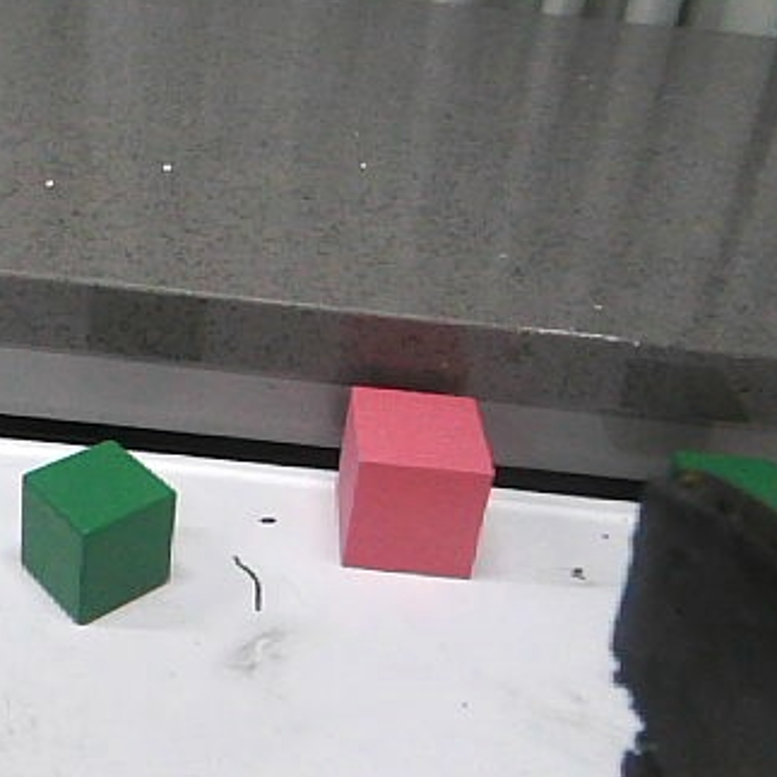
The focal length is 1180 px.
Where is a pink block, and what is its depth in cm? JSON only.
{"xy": [412, 484], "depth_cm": 51.8}
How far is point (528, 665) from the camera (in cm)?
49.9
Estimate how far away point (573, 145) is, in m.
0.796
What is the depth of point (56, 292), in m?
0.570
